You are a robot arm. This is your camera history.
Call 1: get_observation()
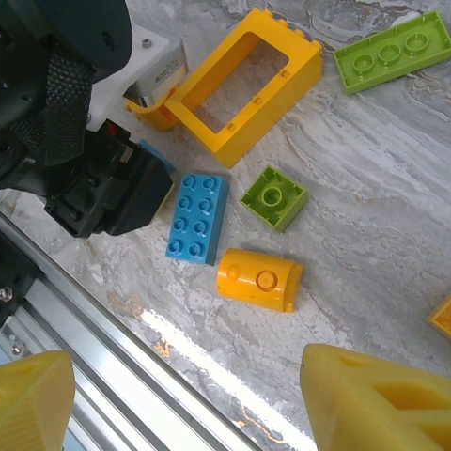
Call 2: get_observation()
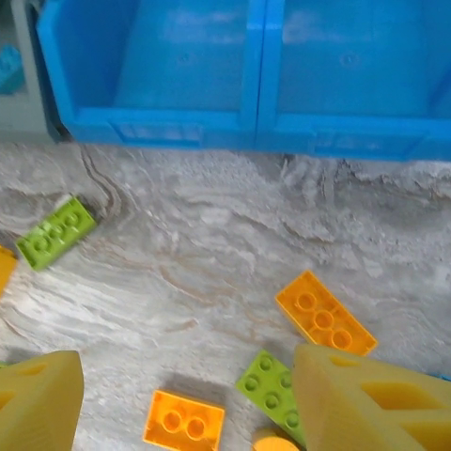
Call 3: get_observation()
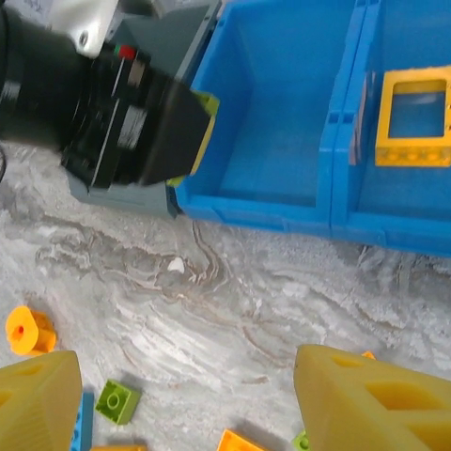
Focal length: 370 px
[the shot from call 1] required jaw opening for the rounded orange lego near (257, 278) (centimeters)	3.2
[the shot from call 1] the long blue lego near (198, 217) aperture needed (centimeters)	3.5
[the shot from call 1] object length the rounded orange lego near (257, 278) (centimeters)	5.2
